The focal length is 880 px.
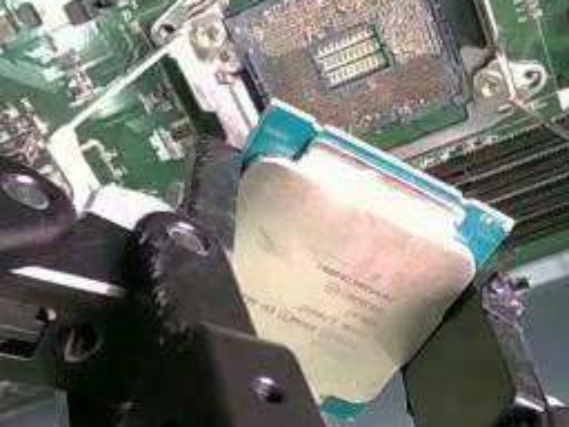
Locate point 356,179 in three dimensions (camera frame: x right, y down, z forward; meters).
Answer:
(0.012, -0.005, 0.145)

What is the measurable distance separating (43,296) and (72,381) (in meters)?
0.01

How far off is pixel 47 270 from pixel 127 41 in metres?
0.17

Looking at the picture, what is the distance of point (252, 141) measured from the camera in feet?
0.48

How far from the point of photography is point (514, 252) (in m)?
0.30

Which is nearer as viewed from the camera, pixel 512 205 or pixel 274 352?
pixel 274 352

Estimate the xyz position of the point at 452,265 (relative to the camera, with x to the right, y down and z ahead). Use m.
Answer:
(0.028, 0.009, 0.147)

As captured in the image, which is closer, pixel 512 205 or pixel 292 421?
pixel 292 421

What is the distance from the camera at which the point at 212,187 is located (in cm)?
13.4

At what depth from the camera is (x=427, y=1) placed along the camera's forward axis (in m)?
0.26

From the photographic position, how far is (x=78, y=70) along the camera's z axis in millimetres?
273

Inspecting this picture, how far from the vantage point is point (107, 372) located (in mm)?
110

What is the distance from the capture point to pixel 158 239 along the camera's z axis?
4.46 inches

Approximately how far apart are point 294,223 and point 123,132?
5.83 inches

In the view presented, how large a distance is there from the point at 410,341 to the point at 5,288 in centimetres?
7.7

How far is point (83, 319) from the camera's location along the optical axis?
0.11 m

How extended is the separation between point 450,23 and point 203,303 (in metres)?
0.18

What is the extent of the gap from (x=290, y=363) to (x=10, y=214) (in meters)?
0.04

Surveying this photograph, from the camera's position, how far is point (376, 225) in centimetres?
14.6

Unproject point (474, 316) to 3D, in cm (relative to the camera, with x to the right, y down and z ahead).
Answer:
(3.1, 1.7, 14.4)
